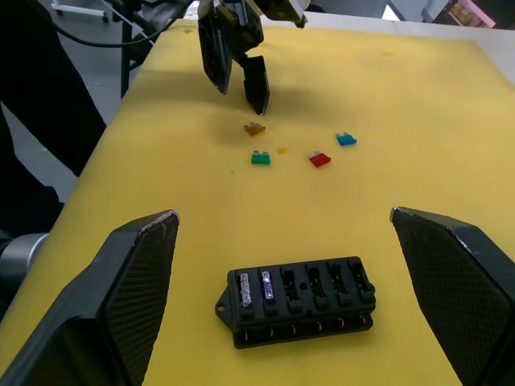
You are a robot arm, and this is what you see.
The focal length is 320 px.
From the camera's perspective, is 'to the right of the green fuse seen at 260,158' a wrong description of where the blue fuse seen at 346,140 is?
No
Suppose the blue fuse seen at 346,140 and the green fuse seen at 260,158 switched positions. On which side of the green fuse seen at 260,158 would the blue fuse seen at 346,140 then be, left or right?
Left
